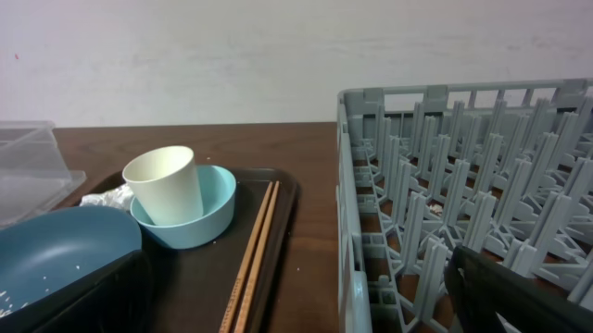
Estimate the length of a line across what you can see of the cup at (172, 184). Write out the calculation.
Real size ≈ 6.4 cm
Edges: (134, 192), (197, 180)
Apparent size = √((197 − 134)² + (192 − 180)²) = 64 px
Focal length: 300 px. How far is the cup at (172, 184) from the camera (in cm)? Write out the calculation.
Distance from the camera = focal length × real size ÷ apparent size = 300 × 6.4 ÷ 64 = 30.0 cm
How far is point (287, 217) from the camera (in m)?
0.36
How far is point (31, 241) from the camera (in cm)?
31.8
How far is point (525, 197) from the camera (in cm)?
34.2
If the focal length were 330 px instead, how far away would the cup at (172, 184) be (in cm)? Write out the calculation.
Distance from the camera = focal length × real size ÷ apparent size = 330 × 6.4 ÷ 64 = 33.0 cm
